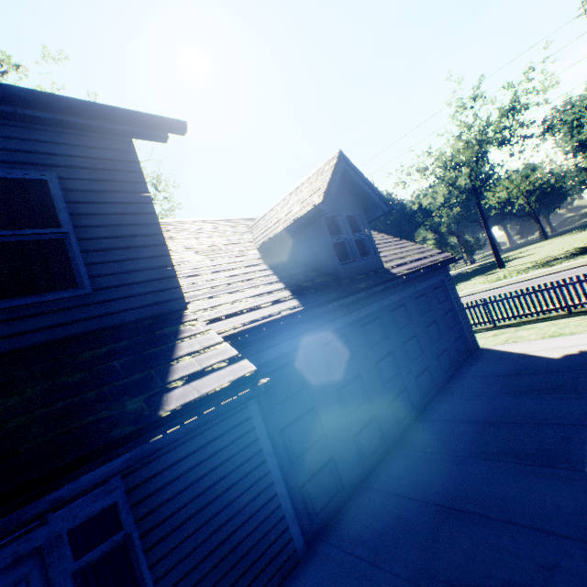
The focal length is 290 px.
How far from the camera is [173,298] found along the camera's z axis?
4.19 metres

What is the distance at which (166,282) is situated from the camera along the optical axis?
13.7 ft

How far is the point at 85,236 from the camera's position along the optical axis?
371 cm

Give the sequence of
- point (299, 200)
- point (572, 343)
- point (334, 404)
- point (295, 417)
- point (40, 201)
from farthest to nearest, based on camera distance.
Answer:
point (572, 343) → point (299, 200) → point (334, 404) → point (295, 417) → point (40, 201)

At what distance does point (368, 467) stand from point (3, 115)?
7651 mm

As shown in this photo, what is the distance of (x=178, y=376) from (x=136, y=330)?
3.48 ft

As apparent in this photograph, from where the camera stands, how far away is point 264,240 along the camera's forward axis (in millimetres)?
8141

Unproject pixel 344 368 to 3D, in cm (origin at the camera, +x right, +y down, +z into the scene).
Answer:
(105, 154, 606)

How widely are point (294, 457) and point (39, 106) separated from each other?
5.87 m

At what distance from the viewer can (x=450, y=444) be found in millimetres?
5734

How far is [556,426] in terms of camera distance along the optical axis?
5188 millimetres

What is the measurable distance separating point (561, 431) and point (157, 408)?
21.0 feet

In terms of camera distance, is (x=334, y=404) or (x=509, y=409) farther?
(x=509, y=409)

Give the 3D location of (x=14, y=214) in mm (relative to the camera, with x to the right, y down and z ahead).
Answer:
(-3500, -994, 3678)

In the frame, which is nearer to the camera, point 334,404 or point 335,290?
point 334,404

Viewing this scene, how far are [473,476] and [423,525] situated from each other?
1245 mm

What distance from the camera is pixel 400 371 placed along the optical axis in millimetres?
7281

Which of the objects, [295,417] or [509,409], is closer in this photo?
[295,417]

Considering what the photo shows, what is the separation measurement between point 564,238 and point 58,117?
72.4 m

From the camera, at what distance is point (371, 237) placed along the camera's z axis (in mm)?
8516

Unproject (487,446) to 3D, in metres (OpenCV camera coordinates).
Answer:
(3.51, 2.76, 5.30)

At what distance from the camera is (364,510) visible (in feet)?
15.8

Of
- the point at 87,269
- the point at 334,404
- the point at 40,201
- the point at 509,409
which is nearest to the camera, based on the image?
the point at 87,269
